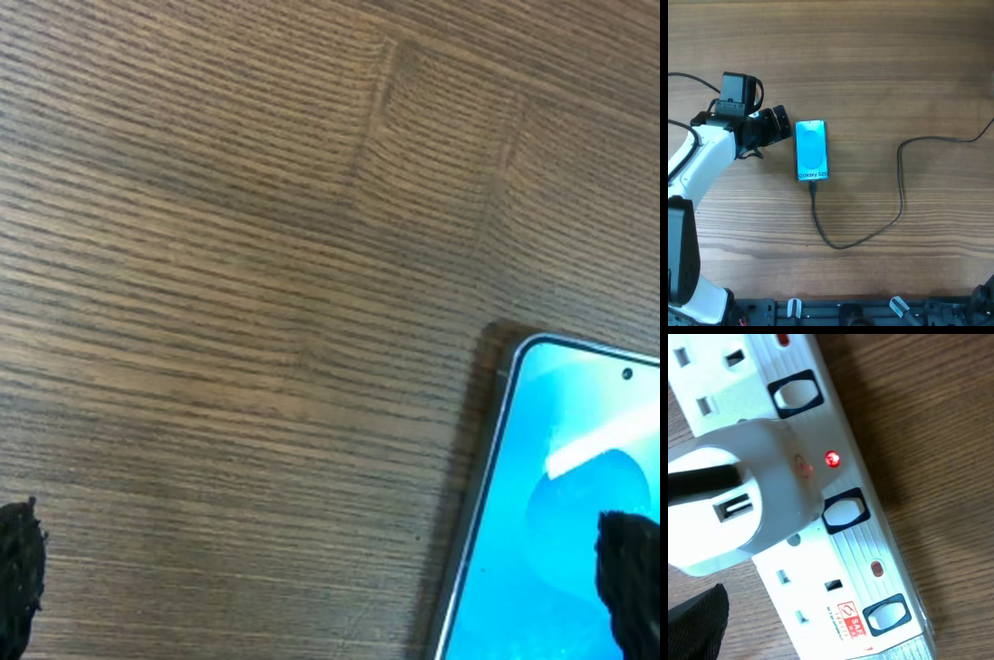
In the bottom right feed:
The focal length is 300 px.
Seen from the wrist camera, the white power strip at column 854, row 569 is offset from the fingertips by 0.7 centimetres to the left.
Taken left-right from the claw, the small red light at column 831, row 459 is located 1.7 centimetres to the left.
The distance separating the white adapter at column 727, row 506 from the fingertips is 5.8 centimetres.
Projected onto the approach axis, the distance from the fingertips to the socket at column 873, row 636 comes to 2.7 centimetres.
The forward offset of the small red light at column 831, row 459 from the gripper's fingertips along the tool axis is 5.1 centimetres.
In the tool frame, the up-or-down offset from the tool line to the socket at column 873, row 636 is 4.7 centimetres down.
